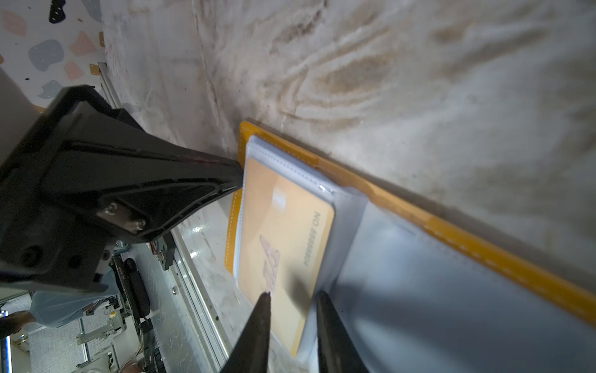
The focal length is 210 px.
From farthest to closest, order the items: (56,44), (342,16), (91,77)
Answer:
1. (91,77)
2. (56,44)
3. (342,16)

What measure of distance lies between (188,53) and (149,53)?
0.094 metres

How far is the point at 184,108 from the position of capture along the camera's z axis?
175mm

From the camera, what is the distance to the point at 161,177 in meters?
0.100

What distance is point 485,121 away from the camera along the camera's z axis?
0.052 m

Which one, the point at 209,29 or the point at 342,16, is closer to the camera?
the point at 342,16

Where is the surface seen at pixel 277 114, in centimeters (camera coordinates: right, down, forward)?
(-0.8, -3.2, 10.2)

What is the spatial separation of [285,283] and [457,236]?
7.0 cm

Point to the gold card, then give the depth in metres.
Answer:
[283, 232], 0.093 metres

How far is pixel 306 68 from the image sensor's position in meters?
0.086

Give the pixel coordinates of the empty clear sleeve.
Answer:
(419, 291)

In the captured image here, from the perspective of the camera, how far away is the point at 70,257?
102mm

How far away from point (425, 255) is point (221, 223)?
0.464 feet

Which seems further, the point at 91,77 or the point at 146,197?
the point at 91,77

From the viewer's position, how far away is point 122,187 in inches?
3.80

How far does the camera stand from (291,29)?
0.286 feet

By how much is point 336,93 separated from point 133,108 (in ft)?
1.105

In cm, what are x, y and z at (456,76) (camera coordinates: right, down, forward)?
(4.2, -2.6, 5.5)

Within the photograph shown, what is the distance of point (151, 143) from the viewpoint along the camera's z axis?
0.106 m
